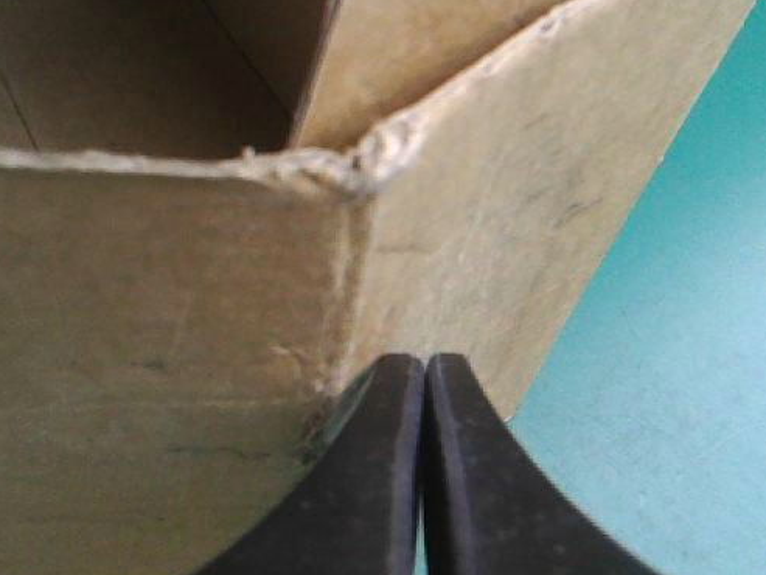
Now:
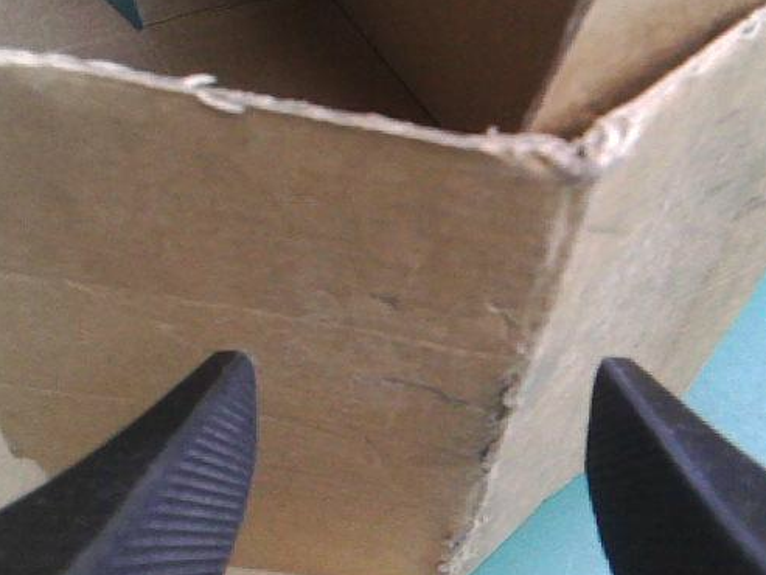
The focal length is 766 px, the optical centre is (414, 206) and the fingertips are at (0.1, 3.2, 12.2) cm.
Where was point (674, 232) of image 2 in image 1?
[494, 243]
